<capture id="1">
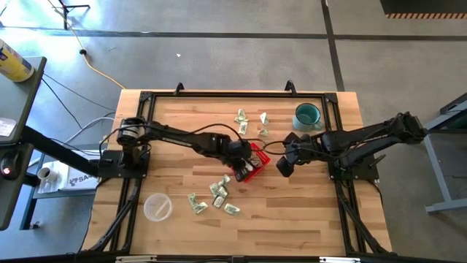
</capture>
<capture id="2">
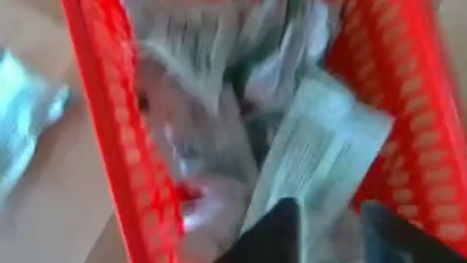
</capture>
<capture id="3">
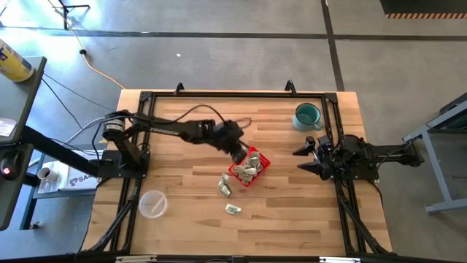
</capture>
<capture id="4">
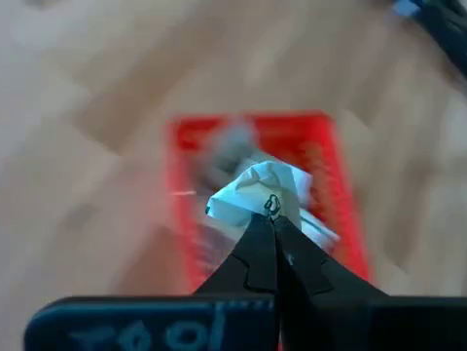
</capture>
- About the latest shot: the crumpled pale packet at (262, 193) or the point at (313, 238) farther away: point at (313, 238)
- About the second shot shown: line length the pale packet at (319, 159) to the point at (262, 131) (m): 0.030
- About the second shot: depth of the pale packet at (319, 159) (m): 0.146
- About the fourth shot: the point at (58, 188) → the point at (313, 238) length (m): 0.158
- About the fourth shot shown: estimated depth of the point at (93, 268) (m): 0.185
